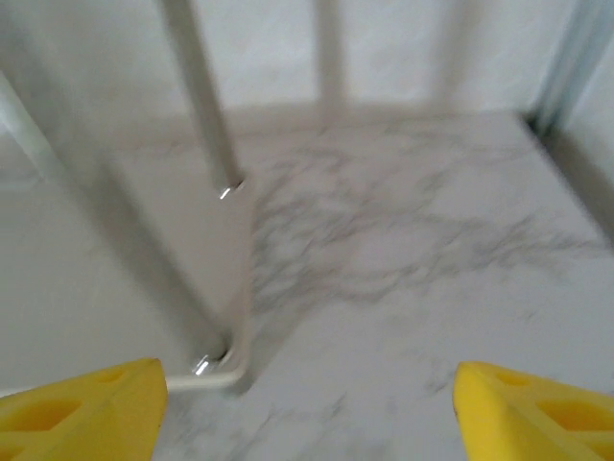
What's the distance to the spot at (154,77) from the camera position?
It's roughly 43.4 centimetres from the lens.

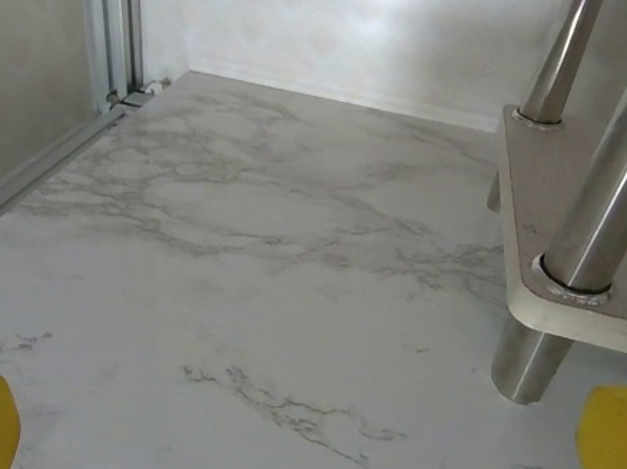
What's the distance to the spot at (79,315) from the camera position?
It's roughly 26.0 centimetres from the lens.

